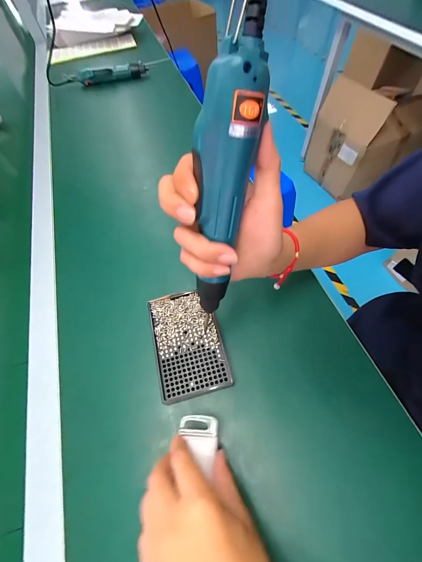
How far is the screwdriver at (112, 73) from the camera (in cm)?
77.3
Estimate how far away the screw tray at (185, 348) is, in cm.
33.5
